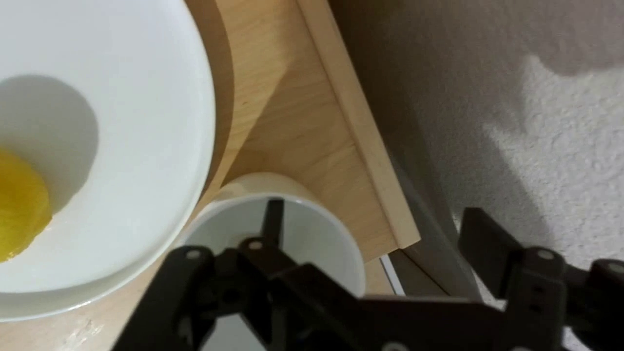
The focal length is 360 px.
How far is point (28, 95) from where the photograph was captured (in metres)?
0.217

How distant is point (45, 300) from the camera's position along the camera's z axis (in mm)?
232

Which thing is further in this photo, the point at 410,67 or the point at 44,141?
the point at 410,67

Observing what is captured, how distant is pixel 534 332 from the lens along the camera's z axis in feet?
0.245

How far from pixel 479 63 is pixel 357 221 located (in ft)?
0.519

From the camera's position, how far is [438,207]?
48.7 centimetres

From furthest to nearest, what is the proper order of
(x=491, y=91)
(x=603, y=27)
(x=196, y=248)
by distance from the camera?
(x=491, y=91), (x=603, y=27), (x=196, y=248)

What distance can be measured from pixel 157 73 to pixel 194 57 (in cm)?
2.5

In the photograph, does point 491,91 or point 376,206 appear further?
point 491,91

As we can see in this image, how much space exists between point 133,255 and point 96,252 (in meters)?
0.024

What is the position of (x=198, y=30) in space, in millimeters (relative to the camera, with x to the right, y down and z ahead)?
(-67, -87, 211)

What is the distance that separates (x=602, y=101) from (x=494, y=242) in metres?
0.139

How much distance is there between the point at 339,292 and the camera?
0.088m

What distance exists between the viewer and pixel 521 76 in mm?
250

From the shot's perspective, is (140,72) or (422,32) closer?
(140,72)

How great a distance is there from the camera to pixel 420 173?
0.493 metres

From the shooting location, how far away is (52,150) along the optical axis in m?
0.226

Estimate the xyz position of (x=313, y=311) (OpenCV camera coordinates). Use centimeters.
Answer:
(0.0, 3.1, 8.2)

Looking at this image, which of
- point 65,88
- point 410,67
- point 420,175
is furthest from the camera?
point 420,175

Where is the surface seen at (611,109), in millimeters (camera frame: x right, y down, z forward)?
(169, -39, 202)

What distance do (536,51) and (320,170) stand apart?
0.521 feet

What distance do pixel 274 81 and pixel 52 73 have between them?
0.437ft

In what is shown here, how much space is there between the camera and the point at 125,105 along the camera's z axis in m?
0.224
